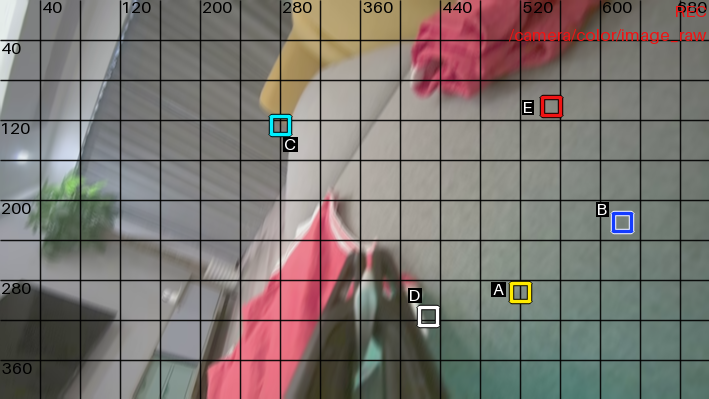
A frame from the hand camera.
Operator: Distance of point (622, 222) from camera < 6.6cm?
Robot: No.
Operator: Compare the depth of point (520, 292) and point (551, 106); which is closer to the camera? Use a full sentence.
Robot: Between point (551, 106) and point (520, 292), the nearer to the camera turns out to be point (520, 292).
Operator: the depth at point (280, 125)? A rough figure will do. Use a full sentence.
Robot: Along the camera's viewing axis, point (280, 125) is 360cm out.
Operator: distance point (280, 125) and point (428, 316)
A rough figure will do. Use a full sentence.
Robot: Measured in 3D, the distance from point (280, 125) to point (428, 316) is 364cm.
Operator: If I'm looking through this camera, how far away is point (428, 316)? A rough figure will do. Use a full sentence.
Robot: The distance from the camera to point (428, 316) is 17cm.
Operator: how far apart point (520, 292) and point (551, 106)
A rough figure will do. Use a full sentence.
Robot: Point (520, 292) and point (551, 106) are 10cm apart.
